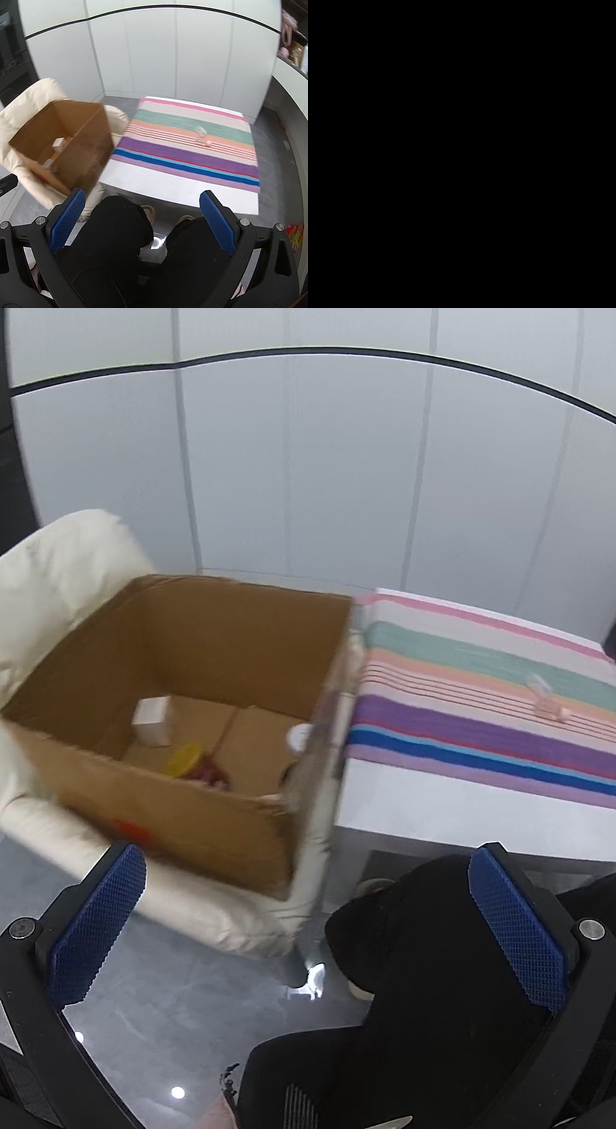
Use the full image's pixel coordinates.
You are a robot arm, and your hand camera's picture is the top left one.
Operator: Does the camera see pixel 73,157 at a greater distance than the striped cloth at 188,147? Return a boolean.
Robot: false
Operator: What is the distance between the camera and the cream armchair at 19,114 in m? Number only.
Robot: 0.447
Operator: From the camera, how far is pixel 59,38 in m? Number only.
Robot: 0.730
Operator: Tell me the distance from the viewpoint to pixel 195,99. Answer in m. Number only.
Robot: 1.359
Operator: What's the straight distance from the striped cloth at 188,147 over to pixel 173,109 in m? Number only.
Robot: 0.240
